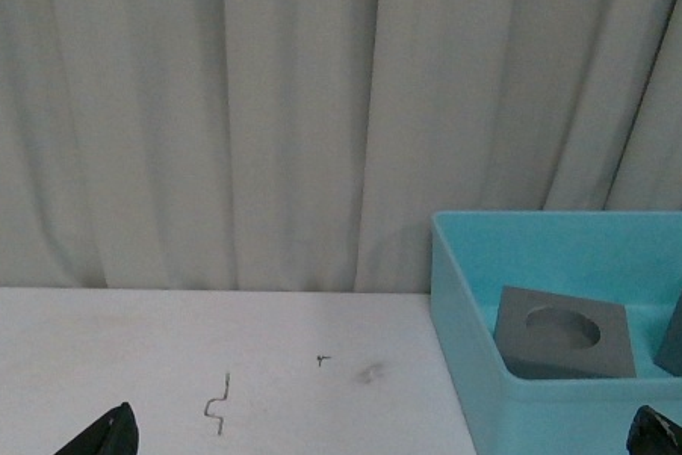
What's the along-axis gap between the gripper tips and the blue box at (557, 434) in inches? Number only.
Answer:
8.0
Operator question: how far should I jog the arm left/right and up/down to center on the blue box at (557, 434) in inches? Number only. Positive means right and up.
Answer:
(5.6, -7.9)
